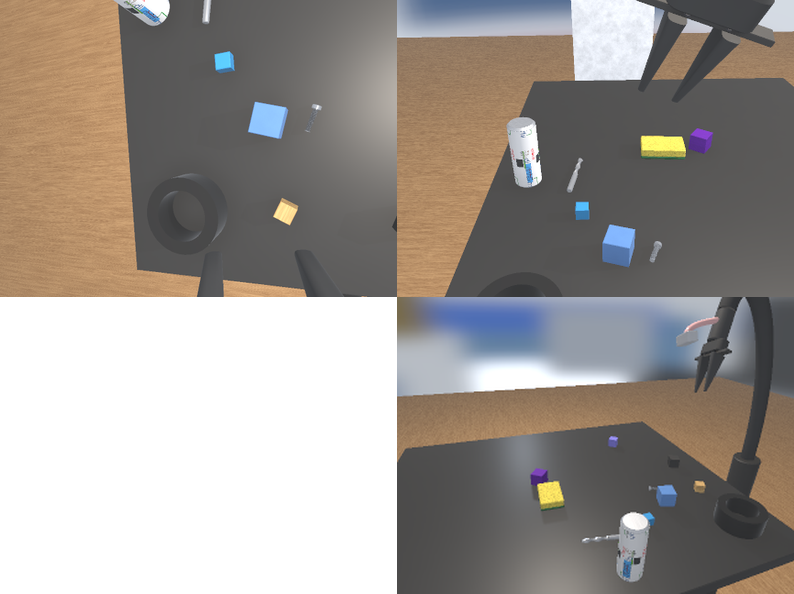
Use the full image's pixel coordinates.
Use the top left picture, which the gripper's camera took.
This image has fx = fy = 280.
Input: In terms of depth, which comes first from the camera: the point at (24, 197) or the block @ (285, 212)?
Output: The block @ (285, 212)
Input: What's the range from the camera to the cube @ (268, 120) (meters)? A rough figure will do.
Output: 0.36 m
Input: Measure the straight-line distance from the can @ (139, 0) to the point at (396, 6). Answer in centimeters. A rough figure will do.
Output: 33 cm
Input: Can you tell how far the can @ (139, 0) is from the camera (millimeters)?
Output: 388 mm
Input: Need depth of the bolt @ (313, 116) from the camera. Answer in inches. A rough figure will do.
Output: 14 in
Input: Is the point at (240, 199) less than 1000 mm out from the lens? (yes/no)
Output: Yes
